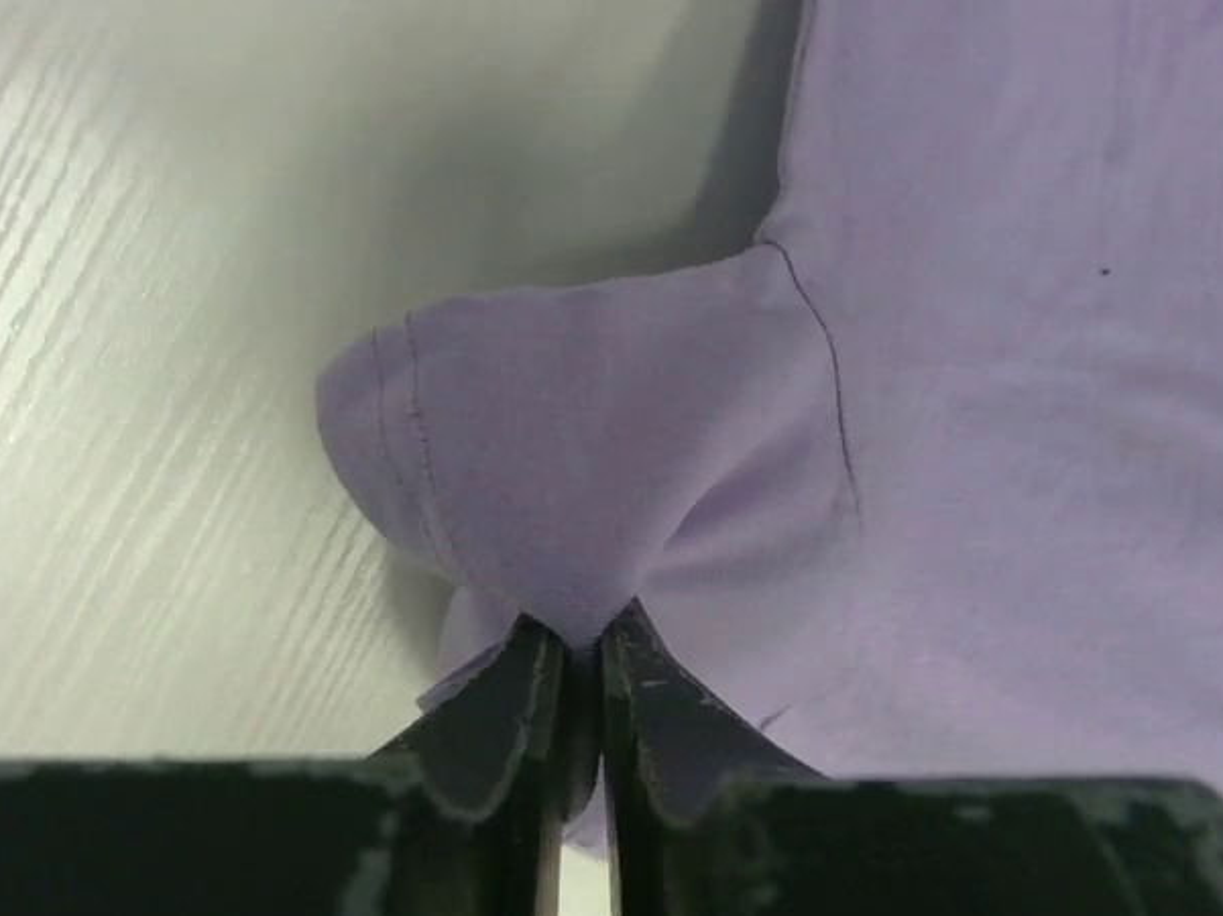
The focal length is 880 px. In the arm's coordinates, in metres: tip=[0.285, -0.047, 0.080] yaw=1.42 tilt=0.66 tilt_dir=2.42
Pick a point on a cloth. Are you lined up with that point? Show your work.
Cloth: at (992, 456)
Where the gripper would land, going straight down: (471, 476)
Gap right in the image ≈ 0.134 m
Gap up in the image ≈ -0.002 m
Image right, in the arm's axes = (cos(yaw), sin(yaw)) = (cos(1.42), sin(1.42)) = (0.150, 0.989)
Image up, in the arm's axes = (-sin(yaw), cos(yaw)) = (-0.989, 0.150)
Move = gap right · image right + gap up · image up = 0.134 · (0.150, 0.989) + (-0.002) · (-0.989, 0.150) = (0.022, 0.132) m
New position = tip + move = (0.285, -0.047) + (0.022, 0.132) = (0.307, 0.085) m
Length of the move = √(0.022² + 0.132²) = 0.134 m
Lined up (within 0.02 m)? 0.134 ≥ 0.02, so no
